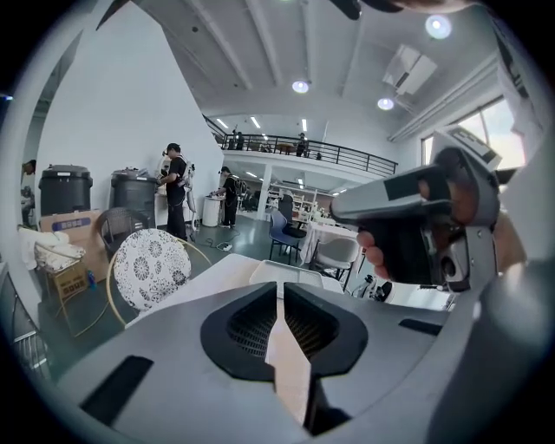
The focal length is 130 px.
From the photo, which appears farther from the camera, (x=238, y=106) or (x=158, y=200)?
(x=238, y=106)

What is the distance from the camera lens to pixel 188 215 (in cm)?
258.7

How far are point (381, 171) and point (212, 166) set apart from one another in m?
6.181

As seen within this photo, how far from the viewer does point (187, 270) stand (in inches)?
24.63

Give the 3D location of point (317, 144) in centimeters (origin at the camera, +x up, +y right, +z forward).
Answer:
(302.7, 150.8, 467.9)

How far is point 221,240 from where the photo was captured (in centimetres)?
246.7

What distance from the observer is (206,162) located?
2909mm

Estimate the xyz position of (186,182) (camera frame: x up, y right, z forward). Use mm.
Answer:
(574, -1411, 1704)

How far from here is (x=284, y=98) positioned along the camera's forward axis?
414.7 centimetres

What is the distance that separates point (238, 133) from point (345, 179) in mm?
4994

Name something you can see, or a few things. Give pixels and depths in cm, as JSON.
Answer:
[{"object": "grey tray", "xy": [285, 270], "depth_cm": 63.9}, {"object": "table", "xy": [215, 280], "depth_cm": 46.3}]

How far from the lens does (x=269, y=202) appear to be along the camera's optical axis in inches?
203.50

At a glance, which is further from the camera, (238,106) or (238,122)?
(238,122)

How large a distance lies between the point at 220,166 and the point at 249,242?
2.472 m

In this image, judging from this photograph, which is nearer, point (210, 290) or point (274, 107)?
point (210, 290)

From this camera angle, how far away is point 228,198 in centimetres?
320.3

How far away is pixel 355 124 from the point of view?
166.13 inches

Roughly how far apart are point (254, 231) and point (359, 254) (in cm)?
263.4
